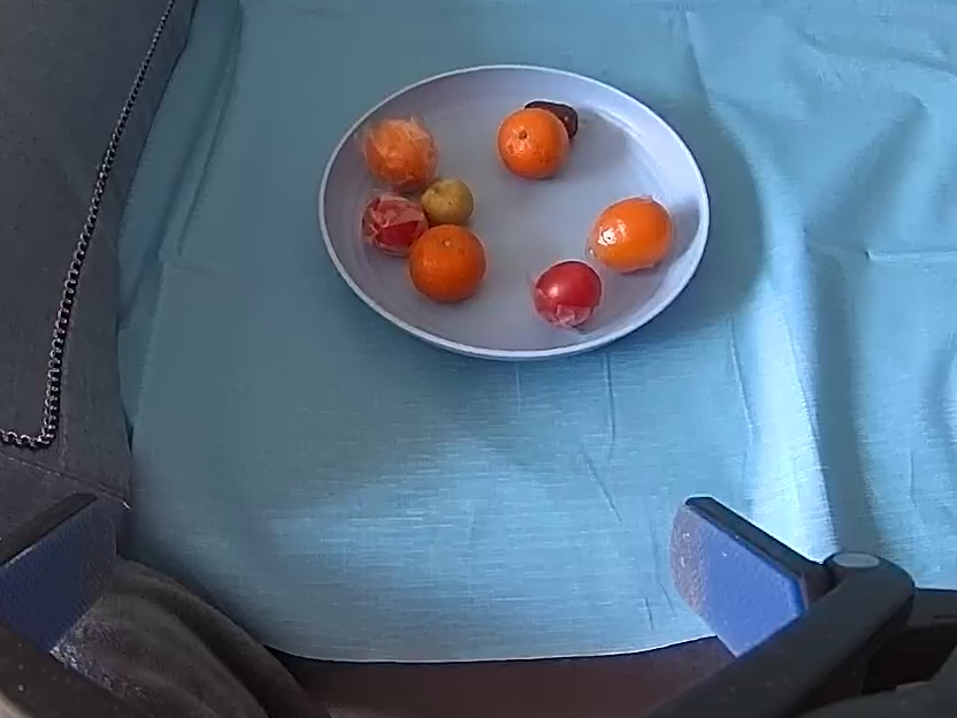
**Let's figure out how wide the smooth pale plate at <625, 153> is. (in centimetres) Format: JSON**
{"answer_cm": 19.8}

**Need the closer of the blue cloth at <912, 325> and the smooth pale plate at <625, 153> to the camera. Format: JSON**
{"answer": "blue cloth"}

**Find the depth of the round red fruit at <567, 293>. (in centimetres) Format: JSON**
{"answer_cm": 38.7}

